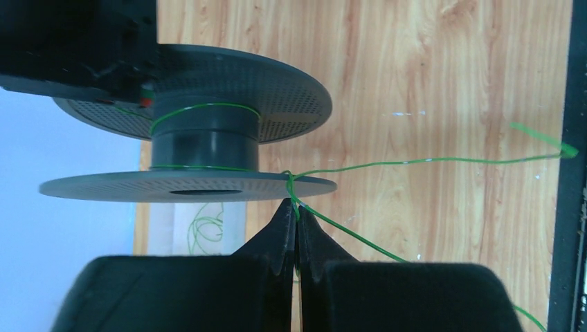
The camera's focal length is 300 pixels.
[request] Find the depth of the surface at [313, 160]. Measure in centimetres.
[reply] Around 46.1 cm.
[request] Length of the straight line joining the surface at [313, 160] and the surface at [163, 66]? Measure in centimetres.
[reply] It comes to 32.3 cm.
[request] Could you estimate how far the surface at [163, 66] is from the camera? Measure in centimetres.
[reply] Estimated at 15.5 cm.
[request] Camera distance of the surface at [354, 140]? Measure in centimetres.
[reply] The camera is 43.4 cm from the surface at [354, 140].
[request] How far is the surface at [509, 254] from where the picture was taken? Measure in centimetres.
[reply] It's 34.7 cm away.
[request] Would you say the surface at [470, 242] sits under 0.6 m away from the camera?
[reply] yes
